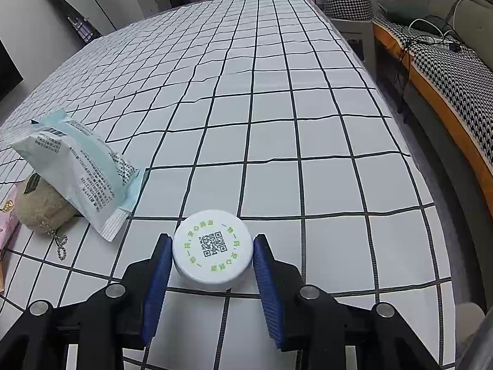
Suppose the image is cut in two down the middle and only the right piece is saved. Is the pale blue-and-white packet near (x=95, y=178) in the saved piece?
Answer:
No.
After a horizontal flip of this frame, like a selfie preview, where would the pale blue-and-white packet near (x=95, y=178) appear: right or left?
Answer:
Right.
